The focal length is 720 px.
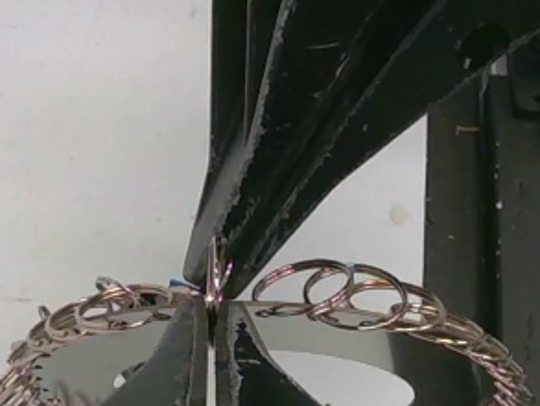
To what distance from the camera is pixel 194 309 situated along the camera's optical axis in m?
0.138

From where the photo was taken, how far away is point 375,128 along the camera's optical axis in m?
0.132

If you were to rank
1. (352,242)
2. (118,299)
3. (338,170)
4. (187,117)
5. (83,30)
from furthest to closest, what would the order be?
(83,30), (187,117), (352,242), (118,299), (338,170)

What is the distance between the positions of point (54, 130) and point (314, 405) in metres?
0.401

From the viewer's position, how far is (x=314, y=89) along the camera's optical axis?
0.133 m

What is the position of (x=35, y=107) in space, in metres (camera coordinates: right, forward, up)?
(-0.154, 0.467, 0.062)

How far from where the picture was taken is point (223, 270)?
156 mm

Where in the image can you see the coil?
(363, 292)

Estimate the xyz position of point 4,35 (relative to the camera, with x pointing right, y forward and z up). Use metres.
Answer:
(-0.187, 0.499, 0.117)

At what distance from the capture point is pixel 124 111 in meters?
0.468

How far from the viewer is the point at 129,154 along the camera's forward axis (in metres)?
0.451

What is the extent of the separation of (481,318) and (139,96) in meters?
0.253

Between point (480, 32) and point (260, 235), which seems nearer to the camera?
point (480, 32)

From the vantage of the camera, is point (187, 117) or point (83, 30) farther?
point (83, 30)

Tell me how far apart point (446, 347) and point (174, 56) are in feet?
1.150

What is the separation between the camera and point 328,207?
437 mm

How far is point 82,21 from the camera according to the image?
50.8 centimetres
